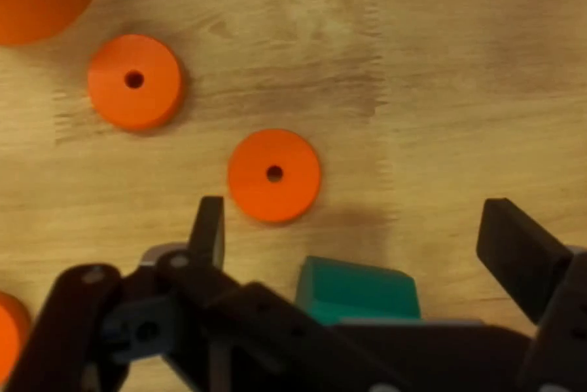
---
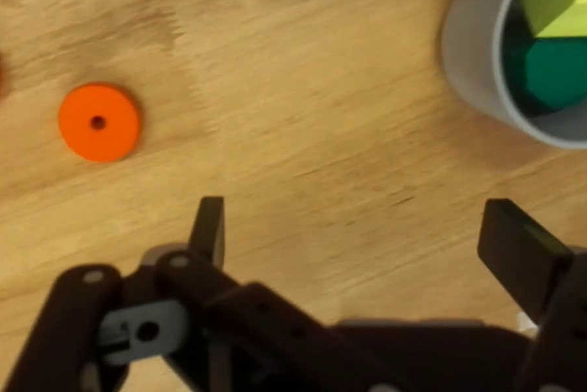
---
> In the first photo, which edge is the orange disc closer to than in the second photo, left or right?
right
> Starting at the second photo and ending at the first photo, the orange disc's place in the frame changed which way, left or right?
right
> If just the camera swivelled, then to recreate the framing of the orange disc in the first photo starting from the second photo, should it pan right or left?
left
